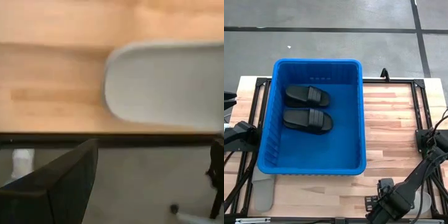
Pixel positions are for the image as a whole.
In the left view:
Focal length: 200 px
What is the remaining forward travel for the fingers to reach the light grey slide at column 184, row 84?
12.4 centimetres from the fingertips.
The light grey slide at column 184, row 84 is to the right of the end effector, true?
Yep
